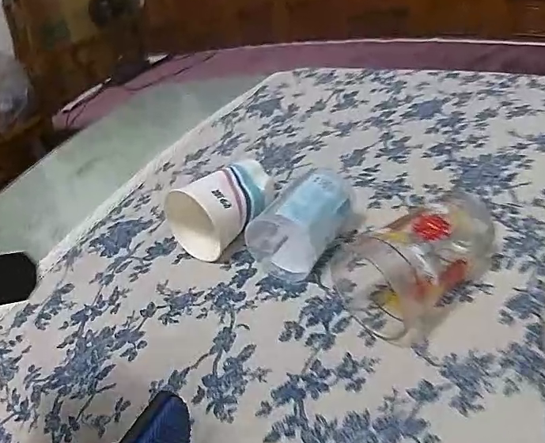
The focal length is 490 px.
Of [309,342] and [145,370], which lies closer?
[309,342]

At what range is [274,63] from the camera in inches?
52.92

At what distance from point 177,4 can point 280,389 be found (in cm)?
185.4

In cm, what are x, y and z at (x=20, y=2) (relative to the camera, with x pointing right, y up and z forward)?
(-110.5, 91.0, 170.7)

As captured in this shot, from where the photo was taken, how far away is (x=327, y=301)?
347mm

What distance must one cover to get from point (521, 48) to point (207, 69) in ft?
3.066

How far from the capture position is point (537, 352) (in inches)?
10.00

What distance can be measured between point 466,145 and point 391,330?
26.2 centimetres

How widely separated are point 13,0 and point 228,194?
1.964m

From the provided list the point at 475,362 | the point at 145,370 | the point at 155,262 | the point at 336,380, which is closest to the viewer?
the point at 475,362

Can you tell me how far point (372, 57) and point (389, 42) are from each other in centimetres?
13.4

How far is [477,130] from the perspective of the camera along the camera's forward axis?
0.499 meters

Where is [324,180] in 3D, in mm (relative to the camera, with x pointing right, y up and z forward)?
(41, 32, 384)

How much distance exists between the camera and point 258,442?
0.264 metres

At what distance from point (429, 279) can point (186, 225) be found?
9.18 inches

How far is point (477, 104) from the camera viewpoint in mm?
553

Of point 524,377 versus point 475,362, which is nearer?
point 524,377

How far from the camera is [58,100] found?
1.732 metres

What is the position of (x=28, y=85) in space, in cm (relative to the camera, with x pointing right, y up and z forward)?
(-100.2, 54.3, 172.7)

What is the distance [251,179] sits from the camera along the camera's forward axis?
441 mm

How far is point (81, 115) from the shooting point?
4.930 feet

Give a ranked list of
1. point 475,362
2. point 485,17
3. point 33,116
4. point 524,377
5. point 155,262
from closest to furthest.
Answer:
1. point 524,377
2. point 475,362
3. point 155,262
4. point 485,17
5. point 33,116

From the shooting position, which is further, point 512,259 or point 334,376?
point 512,259
